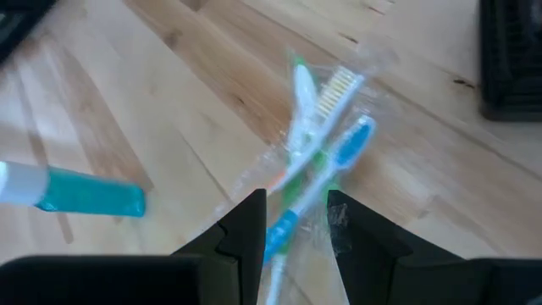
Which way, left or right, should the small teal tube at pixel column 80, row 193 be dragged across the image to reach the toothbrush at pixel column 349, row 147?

Right

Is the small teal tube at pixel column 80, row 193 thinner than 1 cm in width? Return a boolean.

False

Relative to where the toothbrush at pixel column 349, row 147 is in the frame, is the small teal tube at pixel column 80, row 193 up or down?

Down

